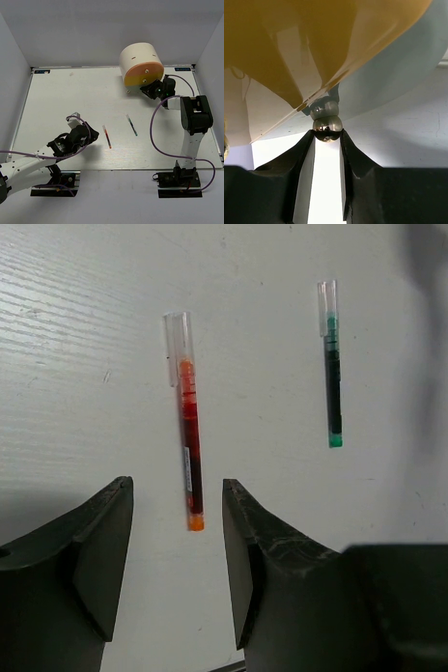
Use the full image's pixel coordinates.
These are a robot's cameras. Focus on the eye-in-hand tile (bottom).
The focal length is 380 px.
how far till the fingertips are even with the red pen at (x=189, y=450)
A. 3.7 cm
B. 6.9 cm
B
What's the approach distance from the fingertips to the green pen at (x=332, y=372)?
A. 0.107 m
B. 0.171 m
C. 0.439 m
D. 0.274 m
B
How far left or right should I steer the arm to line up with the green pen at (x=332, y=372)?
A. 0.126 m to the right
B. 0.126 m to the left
A
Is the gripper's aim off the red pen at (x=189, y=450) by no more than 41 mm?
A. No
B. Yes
A
